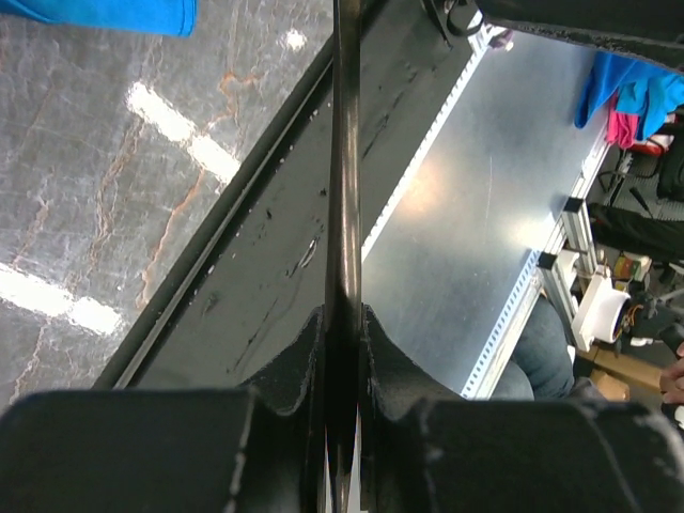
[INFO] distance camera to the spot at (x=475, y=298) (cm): 57.0
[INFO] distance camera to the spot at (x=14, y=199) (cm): 19.6
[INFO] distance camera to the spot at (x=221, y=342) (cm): 29.9
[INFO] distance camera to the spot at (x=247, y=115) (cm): 26.8
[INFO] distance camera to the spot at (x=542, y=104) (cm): 56.0
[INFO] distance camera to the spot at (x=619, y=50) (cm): 10.0
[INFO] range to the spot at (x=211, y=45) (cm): 24.0
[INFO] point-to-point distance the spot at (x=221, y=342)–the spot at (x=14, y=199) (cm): 15.2
